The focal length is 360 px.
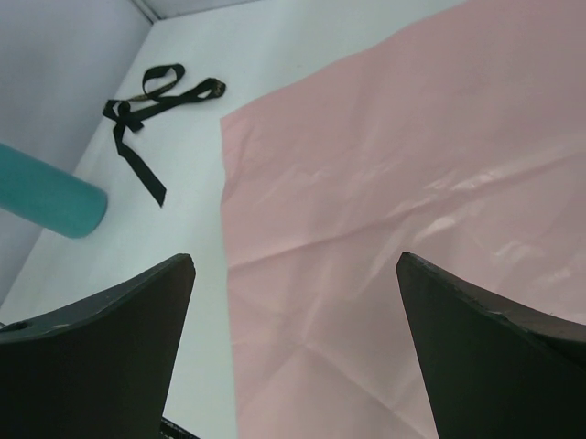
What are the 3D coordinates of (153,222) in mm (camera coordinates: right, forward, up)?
(-224, 556, -1)

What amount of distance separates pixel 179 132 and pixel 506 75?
0.493 m

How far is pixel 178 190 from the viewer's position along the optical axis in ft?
1.845

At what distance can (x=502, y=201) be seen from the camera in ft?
1.162

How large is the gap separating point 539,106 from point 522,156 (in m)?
0.064

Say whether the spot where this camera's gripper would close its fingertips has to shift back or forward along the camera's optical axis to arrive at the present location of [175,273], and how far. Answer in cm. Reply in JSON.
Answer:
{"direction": "back", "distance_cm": 2.1}

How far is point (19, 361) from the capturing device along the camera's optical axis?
2.27 inches

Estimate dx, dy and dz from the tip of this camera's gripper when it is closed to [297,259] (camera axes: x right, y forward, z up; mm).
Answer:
(1, 275, -27)

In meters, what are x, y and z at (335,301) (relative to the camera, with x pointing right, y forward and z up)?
(0.041, 0.386, -0.085)

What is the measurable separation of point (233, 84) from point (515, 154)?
1.462 feet

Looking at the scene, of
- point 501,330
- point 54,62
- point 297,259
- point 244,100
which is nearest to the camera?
point 501,330

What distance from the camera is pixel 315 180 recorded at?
45.8 cm

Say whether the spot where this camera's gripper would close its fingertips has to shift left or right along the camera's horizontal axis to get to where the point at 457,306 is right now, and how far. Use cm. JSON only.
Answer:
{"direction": "right", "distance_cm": 4.4}

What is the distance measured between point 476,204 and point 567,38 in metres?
0.222

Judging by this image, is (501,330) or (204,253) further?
(204,253)

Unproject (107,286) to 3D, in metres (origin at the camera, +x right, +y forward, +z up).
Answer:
(-0.290, 0.543, -0.099)

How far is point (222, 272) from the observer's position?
18.24 inches

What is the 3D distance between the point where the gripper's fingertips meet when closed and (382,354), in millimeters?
241

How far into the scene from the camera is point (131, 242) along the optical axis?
1.832 ft

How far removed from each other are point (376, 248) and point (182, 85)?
50.6 cm

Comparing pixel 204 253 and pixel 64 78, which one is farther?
pixel 64 78

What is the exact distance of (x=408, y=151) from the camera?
1.376 feet

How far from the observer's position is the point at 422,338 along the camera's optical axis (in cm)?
12.2

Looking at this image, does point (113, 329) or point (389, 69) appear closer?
point (113, 329)

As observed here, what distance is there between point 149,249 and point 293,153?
0.259m

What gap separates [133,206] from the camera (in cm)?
59.1

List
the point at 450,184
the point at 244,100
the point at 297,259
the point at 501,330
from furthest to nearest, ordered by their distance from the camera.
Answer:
the point at 244,100
the point at 297,259
the point at 450,184
the point at 501,330
